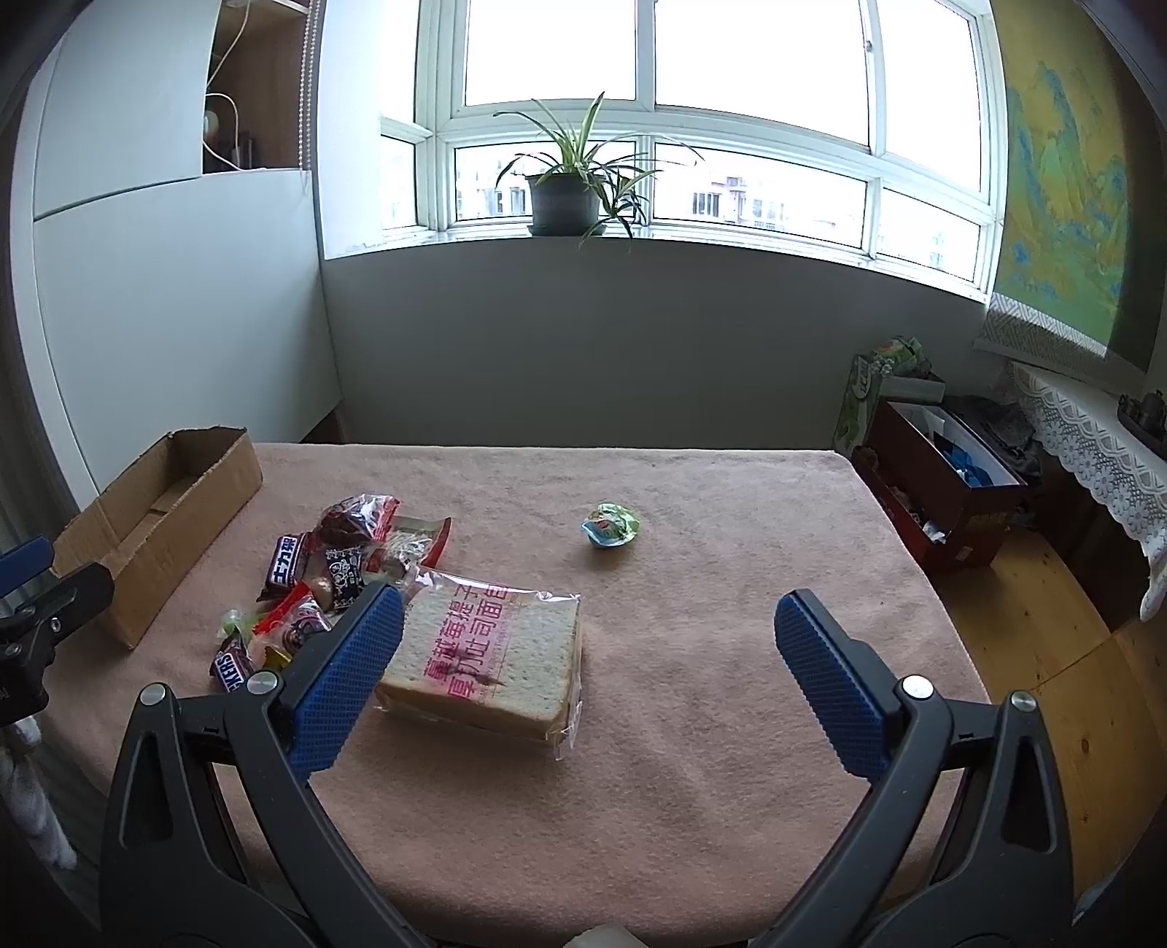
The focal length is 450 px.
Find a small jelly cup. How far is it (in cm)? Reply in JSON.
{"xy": [610, 523], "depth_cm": 33.4}
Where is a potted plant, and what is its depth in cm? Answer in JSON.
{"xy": [562, 197], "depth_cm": 69.3}
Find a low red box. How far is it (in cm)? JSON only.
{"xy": [941, 496], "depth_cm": 55.8}
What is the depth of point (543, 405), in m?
0.885
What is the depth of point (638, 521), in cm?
36.2
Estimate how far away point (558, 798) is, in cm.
17.3
